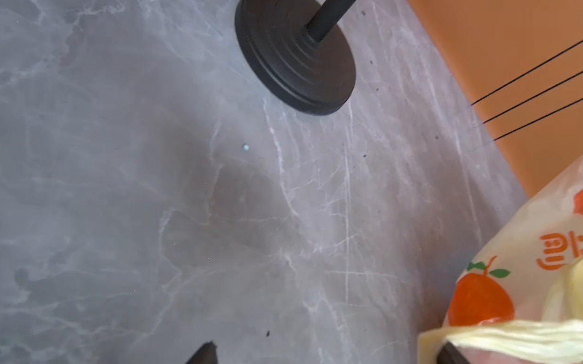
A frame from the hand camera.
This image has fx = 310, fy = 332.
How far back from the lens is the black microphone stand near <293, 51>?
A. 5.6 inches
B. 9.8 inches
B
I'm wondering how far the black microphone stand near <293, 51> is from the surface at <84, 195>.
A. 4.0 inches
B. 6.6 inches
C. 10.9 inches
D. 18.1 inches
B
What is the depth separation between the surface at <1, 329> and the surface at <269, 283>, the farther of the two?
A. 4.9 inches
B. 2.4 inches
C. 1.2 inches
B
What distance separates the surface at <84, 195> from the camera?
A. 13.0 inches
B. 6.2 inches
B
Of the surface at <291, 339> and the surface at <383, 120>, which one is farther from the camera?
A. the surface at <291, 339>
B. the surface at <383, 120>
B
Of the surface at <83, 143> and the surface at <253, 51>, which one is farther from the camera?
A. the surface at <83, 143>
B. the surface at <253, 51>
B
What's the 3D distance the surface at <269, 283> to the surface at <83, 143>?
A. 18.5 inches
B. 9.2 inches
C. 4.6 inches
D. 37.0 inches
C
